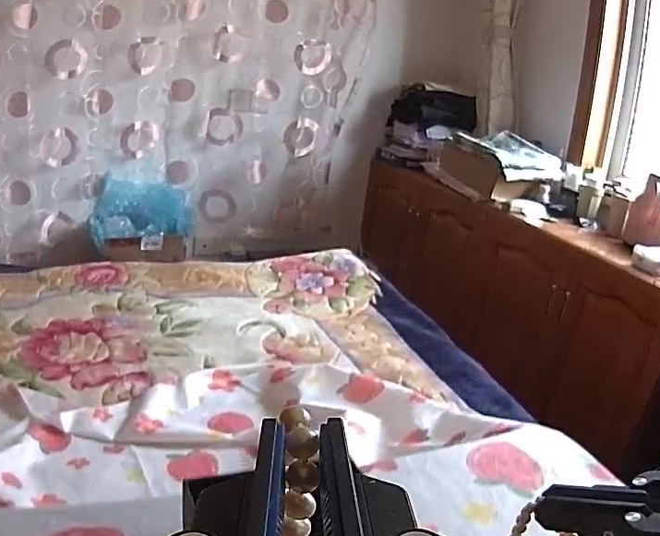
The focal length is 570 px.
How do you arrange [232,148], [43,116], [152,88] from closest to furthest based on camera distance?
[43,116]
[152,88]
[232,148]

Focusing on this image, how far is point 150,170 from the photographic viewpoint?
206.6 cm

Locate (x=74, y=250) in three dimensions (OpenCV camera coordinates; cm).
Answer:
(-96.2, -7.3, 199.4)

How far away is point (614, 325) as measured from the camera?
1.42m

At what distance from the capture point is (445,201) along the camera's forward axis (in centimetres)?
205.9

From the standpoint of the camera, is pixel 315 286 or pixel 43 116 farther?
pixel 43 116

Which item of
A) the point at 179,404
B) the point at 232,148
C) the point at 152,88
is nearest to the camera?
the point at 179,404

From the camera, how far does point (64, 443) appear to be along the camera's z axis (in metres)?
0.79

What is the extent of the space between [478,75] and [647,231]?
1038 mm

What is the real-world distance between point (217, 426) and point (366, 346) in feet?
1.54

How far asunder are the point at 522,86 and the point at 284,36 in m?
0.98

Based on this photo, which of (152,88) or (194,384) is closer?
(194,384)

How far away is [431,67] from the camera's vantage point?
7.872 ft

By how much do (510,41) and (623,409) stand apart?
148.1 cm

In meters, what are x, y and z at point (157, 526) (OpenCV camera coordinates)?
(-0.127, 0.191, 0.376)

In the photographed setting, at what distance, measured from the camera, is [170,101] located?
200.1 centimetres

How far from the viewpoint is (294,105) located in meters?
2.18

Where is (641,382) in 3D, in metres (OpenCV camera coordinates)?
(0.838, 0.296, 1.341)

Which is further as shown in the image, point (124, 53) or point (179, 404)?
point (124, 53)

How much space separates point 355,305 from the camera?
57.62 inches

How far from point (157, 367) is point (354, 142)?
5.116 ft

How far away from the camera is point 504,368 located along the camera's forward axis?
180.7cm

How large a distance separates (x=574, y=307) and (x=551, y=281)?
115 millimetres
